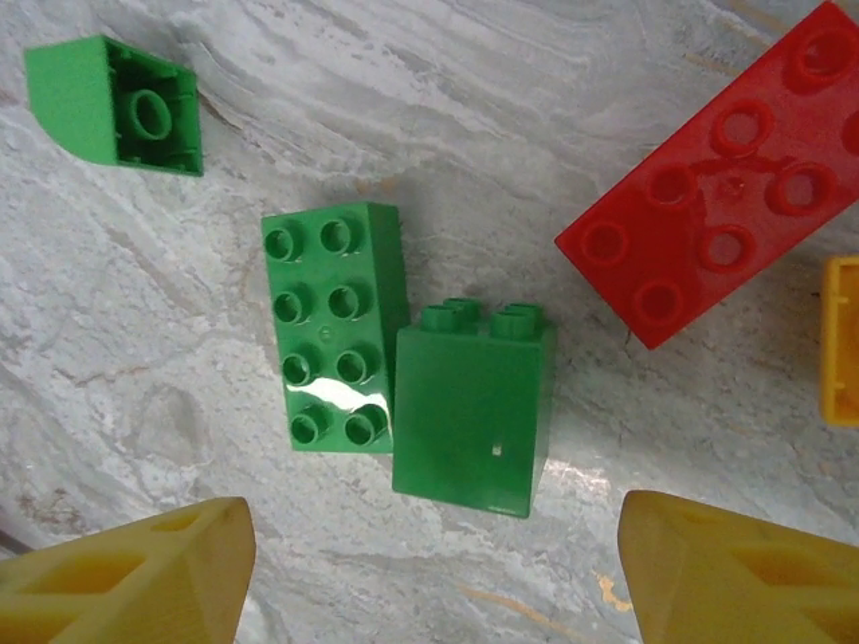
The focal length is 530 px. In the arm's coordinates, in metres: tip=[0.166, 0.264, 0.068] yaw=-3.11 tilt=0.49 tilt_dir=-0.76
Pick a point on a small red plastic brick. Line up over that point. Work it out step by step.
Small red plastic brick: at (761, 167)
Where the gripper would land: (471, 475)
Offset right in the image: about 0.054 m
Offset up in the image: about 0.062 m
Image right, in the arm's axes = (cos(yaw), sin(yaw)) = (cos(-3.11), sin(-3.11)) = (-1.000, -0.032)
Image up, in the arm's axes = (-sin(yaw), cos(yaw)) = (0.032, -1.000)
Move = offset right * image right + offset up * image up = 0.054 * (-1.000, -0.032) + 0.062 * (0.032, -1.000) = (-0.052, -0.064) m
Goal = tip + move = (0.166, 0.264) + (-0.052, -0.064) = (0.114, 0.200) m
Length of the move = sqrt((-0.052)^2 + (-0.064)^2) = 0.082 m
Lined up already (within 0.02 m)? 0.082 >= 0.02, so no
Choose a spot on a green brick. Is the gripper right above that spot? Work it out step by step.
Green brick: at (473, 372)
Where the gripper would land: (471, 475)
Offset right in the image: about 0.001 m
Offset up in the image: about 0.023 m
Image right, in the arm's axes = (cos(yaw), sin(yaw)) = (cos(-3.11), sin(-3.11)) = (-1.000, -0.032)
Image up, in the arm's axes = (-sin(yaw), cos(yaw)) = (0.032, -1.000)
Move = offset right * image right + offset up * image up = 0.001 * (-1.000, -0.032) + 0.023 * (0.032, -1.000) = (0.000, -0.023) m
Goal = tip + move = (0.166, 0.264) + (0.000, -0.023) = (0.166, 0.241) m
Length of the move = sqrt(0.000^2 + (-0.023)^2) = 0.023 m
Lined up (within 0.02 m)? 0.023 >= 0.02, so no
